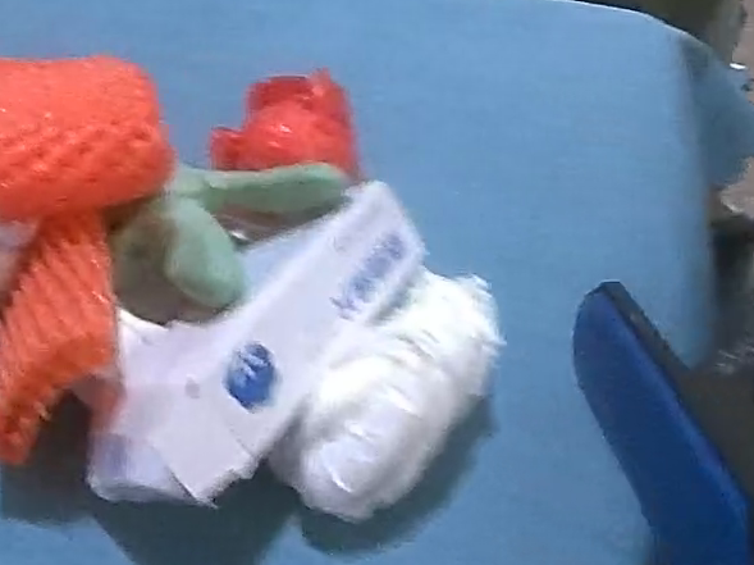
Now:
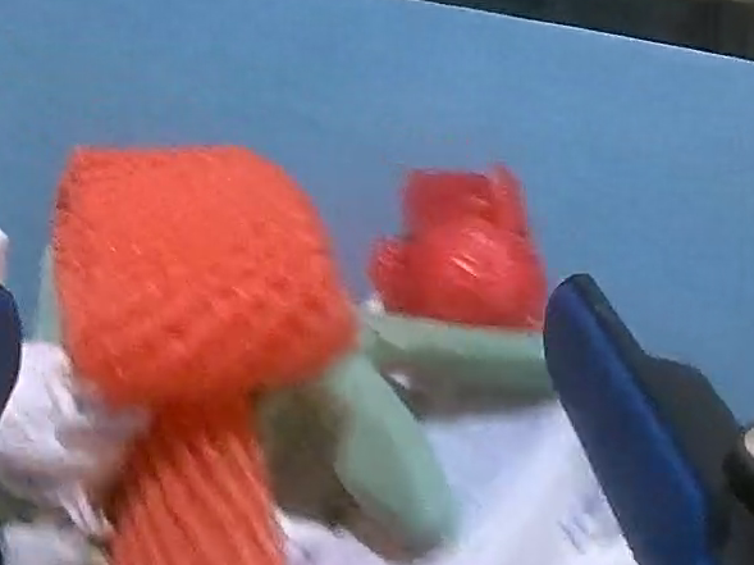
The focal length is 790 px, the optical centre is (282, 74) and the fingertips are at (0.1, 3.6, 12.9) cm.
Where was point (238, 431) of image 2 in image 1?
[92, 238]
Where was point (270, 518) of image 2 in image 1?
[110, 292]
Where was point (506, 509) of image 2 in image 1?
[281, 276]
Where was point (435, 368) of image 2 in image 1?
[251, 204]
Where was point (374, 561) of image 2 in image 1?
[186, 327]
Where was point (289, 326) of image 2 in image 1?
[127, 156]
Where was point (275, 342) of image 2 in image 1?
[116, 167]
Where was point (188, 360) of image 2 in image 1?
[51, 180]
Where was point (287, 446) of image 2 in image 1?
[139, 270]
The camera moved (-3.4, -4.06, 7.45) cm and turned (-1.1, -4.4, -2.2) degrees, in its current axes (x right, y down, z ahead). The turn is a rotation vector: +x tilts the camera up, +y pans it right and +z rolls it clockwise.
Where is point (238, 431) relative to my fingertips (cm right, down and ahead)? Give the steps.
In image 1: (92, 238)
Lens distortion: too large to triangulate
Depth ≈ 17.7 cm
Right of the camera ≈ -1.1 cm
Down from the camera ≈ 8.6 cm
From the fingertips = (right, down, depth) - fingertips = (-1.1, 8.6, 17.7) - (0.1, 3.6, 12.9) = (-1.2, 5.0, 4.8) cm
Is that point where the fingertips would close? no
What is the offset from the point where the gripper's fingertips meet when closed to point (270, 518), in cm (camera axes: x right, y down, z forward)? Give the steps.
In image 1: (110, 292)
Lens distortion: too large to triangulate
Depth ≈ 15.5 cm
Right of the camera ≈ -0.3 cm
Down from the camera ≈ 9.8 cm
From the fingertips = (right, down, depth) - fingertips = (-0.3, 9.8, 15.5) - (0.1, 3.6, 12.9) = (-0.4, 6.2, 2.6) cm
Is that point where the fingertips would close? no
